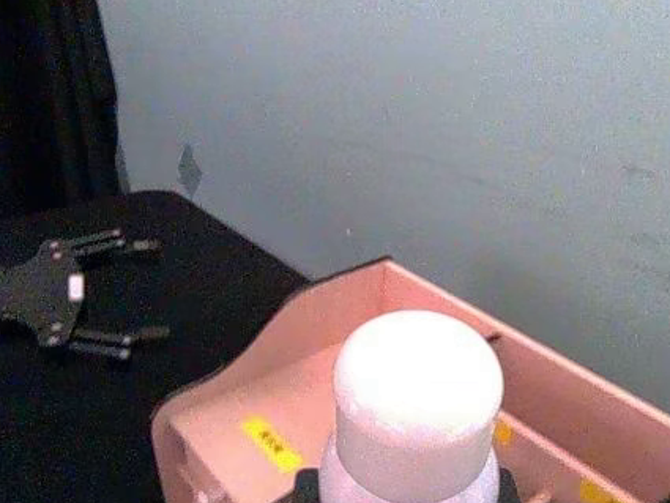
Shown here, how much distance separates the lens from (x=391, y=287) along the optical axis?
445 mm

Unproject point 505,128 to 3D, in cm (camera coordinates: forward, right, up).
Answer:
(44.7, 12.3, 8.8)

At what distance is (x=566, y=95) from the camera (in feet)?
1.317

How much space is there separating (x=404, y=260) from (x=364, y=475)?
18.13 inches

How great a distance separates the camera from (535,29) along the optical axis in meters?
0.407

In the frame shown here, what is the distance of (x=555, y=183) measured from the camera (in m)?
0.425

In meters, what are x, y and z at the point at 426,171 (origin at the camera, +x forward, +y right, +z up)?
(0.521, 0.077, 0.067)

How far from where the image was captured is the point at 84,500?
417 millimetres

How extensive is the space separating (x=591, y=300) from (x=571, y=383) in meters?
0.111

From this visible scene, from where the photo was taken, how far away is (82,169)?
103.1cm

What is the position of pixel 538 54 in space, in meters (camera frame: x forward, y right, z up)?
(0.409, 0.134, 0.129)

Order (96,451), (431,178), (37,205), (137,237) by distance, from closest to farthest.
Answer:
1. (96,451)
2. (431,178)
3. (137,237)
4. (37,205)

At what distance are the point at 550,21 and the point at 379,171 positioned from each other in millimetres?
211

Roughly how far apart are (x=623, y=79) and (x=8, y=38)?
0.882 m

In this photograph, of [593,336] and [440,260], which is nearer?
[593,336]

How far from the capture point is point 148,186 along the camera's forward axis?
101.6 cm

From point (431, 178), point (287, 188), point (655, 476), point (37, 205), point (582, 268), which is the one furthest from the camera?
point (37, 205)

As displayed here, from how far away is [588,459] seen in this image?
338 millimetres

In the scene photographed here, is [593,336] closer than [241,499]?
No

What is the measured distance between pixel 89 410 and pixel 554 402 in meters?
0.359

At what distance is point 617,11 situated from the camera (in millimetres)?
362

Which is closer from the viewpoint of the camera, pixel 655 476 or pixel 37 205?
pixel 655 476

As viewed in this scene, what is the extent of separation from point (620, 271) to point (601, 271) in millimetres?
14
